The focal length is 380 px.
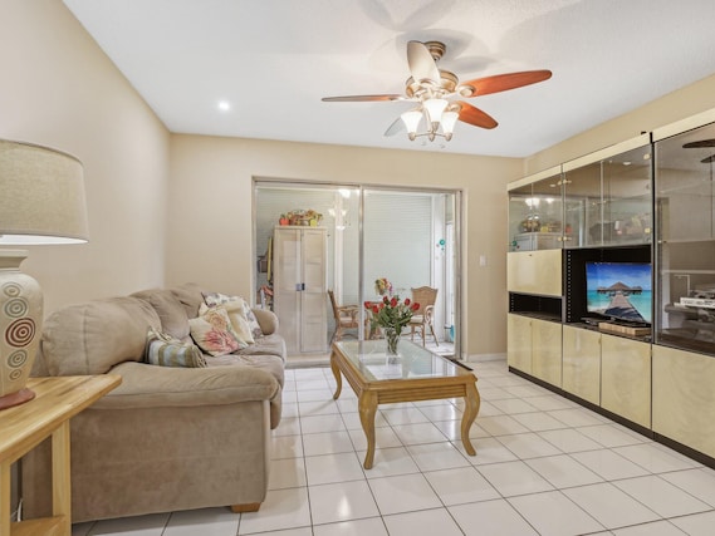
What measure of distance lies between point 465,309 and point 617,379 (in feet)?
6.37

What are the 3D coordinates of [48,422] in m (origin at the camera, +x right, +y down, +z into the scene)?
(-0.87, 0.43, 1.07)

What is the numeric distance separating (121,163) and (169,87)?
72 cm

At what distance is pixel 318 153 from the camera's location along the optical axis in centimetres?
425

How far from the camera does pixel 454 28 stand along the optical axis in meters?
2.16

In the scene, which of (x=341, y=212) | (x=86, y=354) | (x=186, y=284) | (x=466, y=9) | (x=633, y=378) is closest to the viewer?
(x=86, y=354)

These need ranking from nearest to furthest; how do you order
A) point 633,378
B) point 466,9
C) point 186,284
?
point 466,9 < point 633,378 < point 186,284

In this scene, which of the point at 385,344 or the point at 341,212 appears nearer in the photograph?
the point at 385,344

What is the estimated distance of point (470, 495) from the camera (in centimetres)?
192

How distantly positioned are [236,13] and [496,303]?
13.0 ft

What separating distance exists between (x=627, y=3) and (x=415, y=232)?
305 cm

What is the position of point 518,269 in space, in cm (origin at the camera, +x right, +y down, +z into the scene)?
(170, 1, 397)

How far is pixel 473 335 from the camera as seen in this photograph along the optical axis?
459 centimetres

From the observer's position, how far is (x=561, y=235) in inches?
135

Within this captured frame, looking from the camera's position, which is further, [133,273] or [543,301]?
[543,301]

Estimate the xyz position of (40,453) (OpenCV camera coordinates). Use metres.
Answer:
(-1.32, 0.78, 1.59)

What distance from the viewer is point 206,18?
6.93 ft

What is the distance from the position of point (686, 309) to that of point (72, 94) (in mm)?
3929

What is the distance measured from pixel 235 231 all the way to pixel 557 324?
332 cm

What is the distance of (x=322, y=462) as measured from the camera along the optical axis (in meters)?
2.26

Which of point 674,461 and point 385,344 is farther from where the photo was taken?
point 385,344

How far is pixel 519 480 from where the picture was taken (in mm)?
2053

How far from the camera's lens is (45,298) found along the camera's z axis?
1.90 metres
